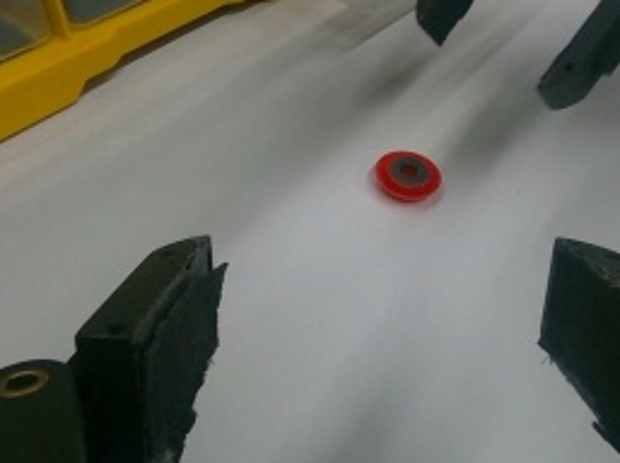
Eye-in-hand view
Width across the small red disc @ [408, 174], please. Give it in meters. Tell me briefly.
The real width of the small red disc @ [408, 174] is roughly 0.028 meters.

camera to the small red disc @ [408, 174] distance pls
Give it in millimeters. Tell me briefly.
In camera coordinates, the small red disc @ [408, 174] has a depth of 233 millimeters.

